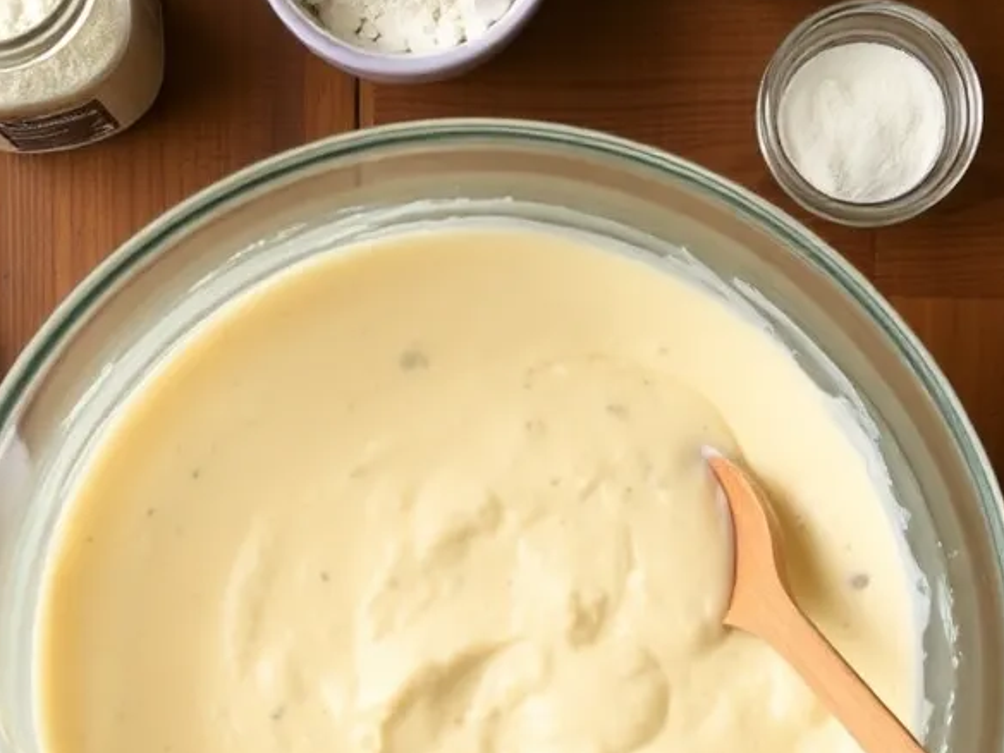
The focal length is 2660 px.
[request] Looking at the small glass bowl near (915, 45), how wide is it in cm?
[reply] Probably around 5.8 centimeters.
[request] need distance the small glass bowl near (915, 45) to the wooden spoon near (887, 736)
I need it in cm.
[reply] I'd say 19.6 centimeters.
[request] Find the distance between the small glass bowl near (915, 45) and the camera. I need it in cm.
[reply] I'd estimate 68.7 centimeters.
